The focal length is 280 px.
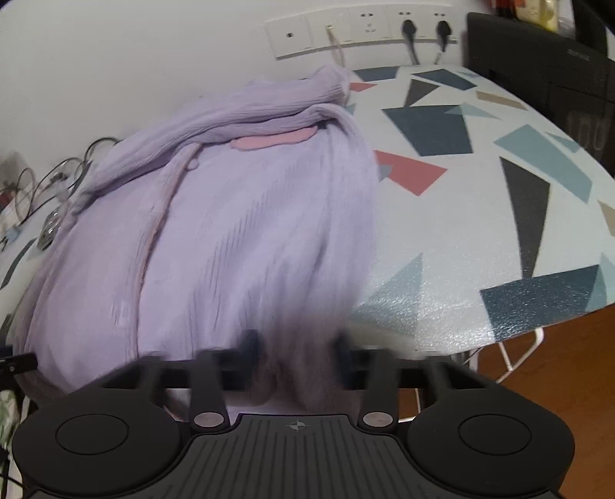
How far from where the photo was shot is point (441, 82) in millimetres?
379

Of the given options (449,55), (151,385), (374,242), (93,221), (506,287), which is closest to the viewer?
(151,385)

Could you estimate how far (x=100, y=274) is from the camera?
218 mm

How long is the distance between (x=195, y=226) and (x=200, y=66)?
50.9 cm

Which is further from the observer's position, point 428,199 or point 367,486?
point 428,199

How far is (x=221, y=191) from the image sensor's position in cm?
25.8

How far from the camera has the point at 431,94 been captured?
13.55 inches

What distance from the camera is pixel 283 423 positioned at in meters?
0.06

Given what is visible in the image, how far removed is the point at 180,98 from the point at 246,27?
0.753 feet

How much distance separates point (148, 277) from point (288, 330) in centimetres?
12.9

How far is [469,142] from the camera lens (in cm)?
24.2

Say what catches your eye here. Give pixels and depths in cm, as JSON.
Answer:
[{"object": "pink strip", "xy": [273, 139], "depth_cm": 30.3}]

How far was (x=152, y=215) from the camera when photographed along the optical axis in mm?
239

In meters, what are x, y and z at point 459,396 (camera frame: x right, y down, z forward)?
(0.042, 0.033, 0.059)

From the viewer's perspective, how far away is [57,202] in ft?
1.70

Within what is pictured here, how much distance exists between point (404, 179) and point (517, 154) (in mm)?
146

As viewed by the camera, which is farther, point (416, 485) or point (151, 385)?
point (151, 385)

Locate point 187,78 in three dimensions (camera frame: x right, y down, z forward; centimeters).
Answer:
(-24.7, -43.0, 51.9)
